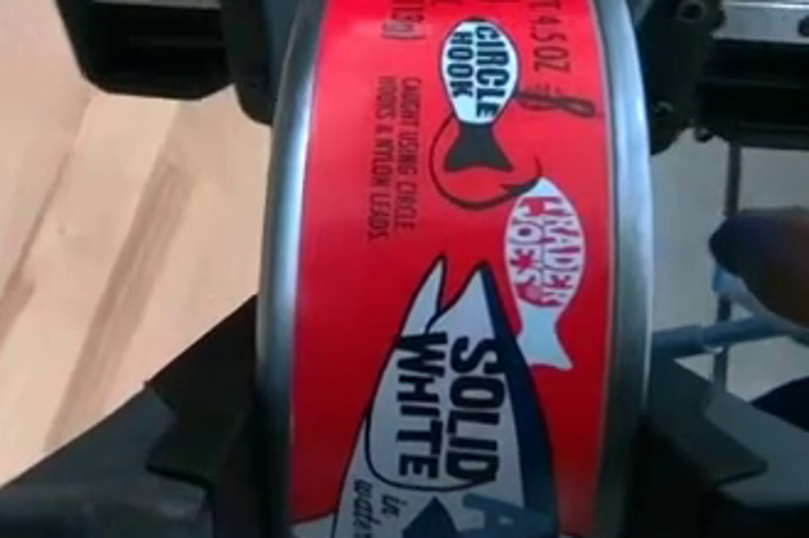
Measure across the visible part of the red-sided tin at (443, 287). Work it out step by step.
Actual size ≈ 3.4 cm
Edge pixels: (264, 280), (647, 297)
Size in pixels = √((647 − 264)² + (297 − 280)²) = 383 px
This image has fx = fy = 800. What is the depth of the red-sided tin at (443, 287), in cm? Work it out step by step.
Distance from the camera = focal length × actual size / size in pixels = 800 × 3.4 / 383 = 7.1 cm
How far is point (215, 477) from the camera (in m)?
0.060
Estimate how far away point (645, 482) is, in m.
0.069
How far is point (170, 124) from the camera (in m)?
0.460
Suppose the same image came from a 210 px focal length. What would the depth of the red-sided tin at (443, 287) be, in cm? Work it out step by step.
Distance from the camera = focal length × actual size / size in pixels = 210 × 3.4 / 383 = 1.9 cm
